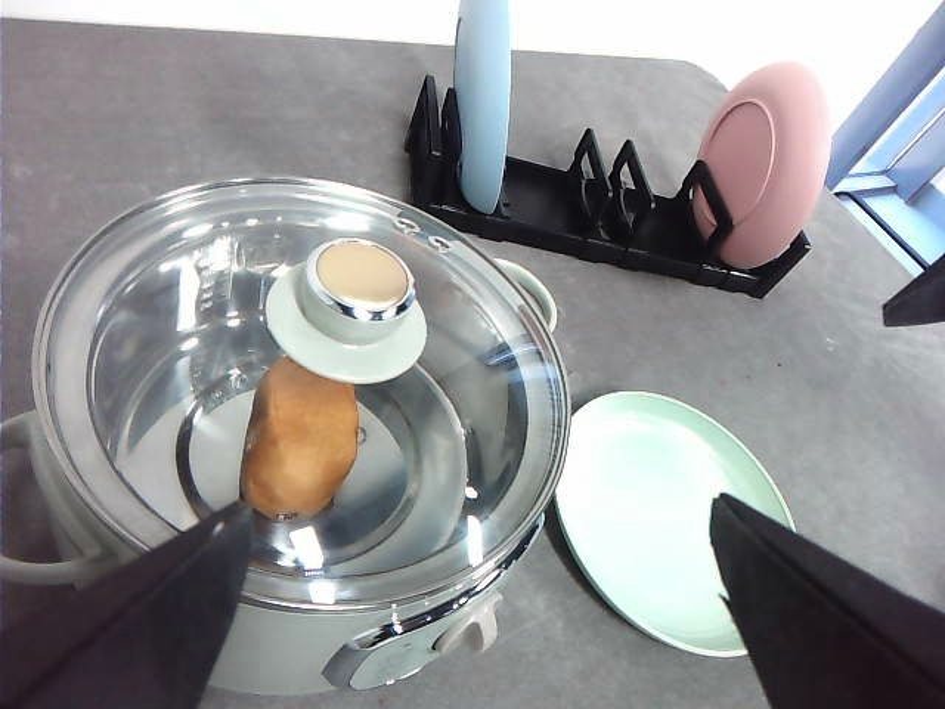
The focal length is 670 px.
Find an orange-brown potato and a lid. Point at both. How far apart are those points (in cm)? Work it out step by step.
Orange-brown potato: pixel (300, 449), depth ≈ 32.7 cm
Lid: pixel (155, 347), depth ≈ 35.5 cm
Gap in the image plane ≈ 9.7 cm
Depth gap = 35.5 − 32.7 = 2.8 cm
Total distance = √(gap in the image plane² + depth gap²) = √(9.7² + 2.8²) = 10.1 cm
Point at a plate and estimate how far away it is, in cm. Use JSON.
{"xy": [647, 464], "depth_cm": 54.1}
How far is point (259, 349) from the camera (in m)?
0.413
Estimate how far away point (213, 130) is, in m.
0.605
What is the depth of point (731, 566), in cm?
11.6
